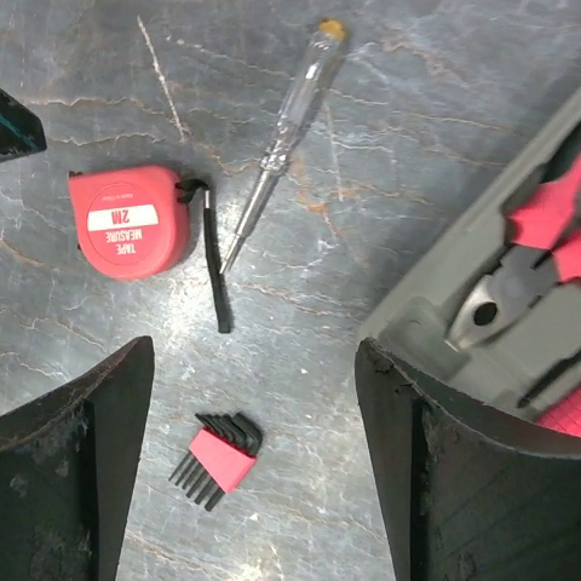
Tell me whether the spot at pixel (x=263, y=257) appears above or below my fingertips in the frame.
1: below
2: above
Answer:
2
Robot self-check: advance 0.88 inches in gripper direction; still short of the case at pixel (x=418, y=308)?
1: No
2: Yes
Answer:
2
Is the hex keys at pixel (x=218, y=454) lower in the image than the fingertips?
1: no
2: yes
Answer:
2
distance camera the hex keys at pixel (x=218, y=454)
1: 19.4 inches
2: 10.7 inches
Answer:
2
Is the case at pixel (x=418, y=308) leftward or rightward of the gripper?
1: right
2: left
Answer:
1
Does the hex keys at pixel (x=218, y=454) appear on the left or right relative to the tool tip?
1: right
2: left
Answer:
2
